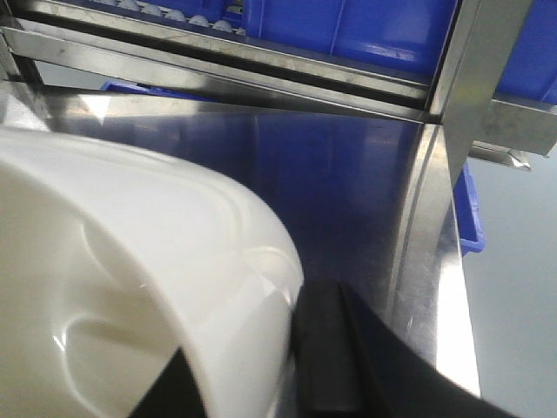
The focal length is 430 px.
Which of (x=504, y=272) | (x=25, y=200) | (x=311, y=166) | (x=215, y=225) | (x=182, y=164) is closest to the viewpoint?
(x=215, y=225)

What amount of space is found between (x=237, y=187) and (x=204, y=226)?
36mm

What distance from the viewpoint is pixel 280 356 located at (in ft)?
0.317

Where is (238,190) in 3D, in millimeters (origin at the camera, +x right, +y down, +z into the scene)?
(-12, -2, 125)

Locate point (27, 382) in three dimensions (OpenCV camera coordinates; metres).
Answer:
(-0.088, 0.065, 0.151)

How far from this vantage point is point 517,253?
1250mm

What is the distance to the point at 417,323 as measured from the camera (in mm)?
323

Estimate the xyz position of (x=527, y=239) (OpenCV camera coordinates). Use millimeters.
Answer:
(732, 131, 1285)

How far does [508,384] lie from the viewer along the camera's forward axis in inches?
39.74

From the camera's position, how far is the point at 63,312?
15.8 cm

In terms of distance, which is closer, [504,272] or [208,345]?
[208,345]

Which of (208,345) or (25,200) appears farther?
(25,200)

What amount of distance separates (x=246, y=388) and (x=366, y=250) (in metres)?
0.303

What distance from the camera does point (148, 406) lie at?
0.070m

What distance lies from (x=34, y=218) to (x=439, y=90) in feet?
1.515

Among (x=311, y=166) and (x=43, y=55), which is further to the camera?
(x=43, y=55)

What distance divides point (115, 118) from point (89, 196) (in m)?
0.482

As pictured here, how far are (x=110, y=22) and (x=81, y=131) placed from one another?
15.7 cm

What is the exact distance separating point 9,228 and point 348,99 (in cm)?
46.5

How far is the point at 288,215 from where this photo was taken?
15.89 inches

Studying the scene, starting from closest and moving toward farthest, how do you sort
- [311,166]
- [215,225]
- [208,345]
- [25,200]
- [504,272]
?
[208,345] < [215,225] < [25,200] < [311,166] < [504,272]

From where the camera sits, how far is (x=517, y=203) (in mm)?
1387

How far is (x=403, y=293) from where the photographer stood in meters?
0.342
